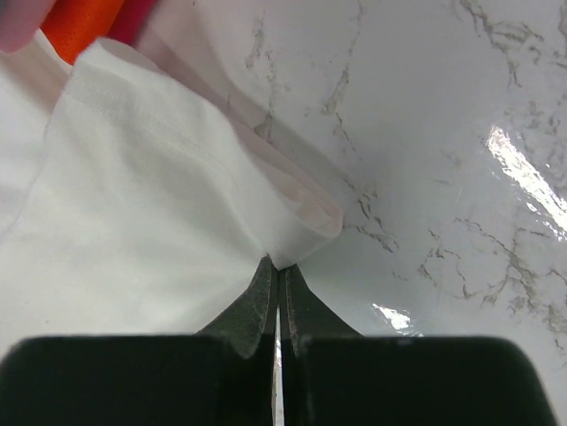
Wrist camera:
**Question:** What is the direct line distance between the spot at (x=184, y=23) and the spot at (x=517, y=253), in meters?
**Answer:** The distance of the spot at (x=184, y=23) from the spot at (x=517, y=253) is about 0.142m.

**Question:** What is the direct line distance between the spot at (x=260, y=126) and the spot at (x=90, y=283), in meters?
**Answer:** The distance of the spot at (x=260, y=126) from the spot at (x=90, y=283) is about 0.128m.

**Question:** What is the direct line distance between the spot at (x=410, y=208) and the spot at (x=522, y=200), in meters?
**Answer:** The distance of the spot at (x=410, y=208) from the spot at (x=522, y=200) is about 0.034m.

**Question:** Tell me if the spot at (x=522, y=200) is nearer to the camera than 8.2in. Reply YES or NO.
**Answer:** YES

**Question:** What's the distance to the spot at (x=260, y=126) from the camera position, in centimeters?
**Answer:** The z-distance from the camera to the spot at (x=260, y=126) is 14.1cm.

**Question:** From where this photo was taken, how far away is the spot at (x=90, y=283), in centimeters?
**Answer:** The distance from the camera to the spot at (x=90, y=283) is 19.6cm.

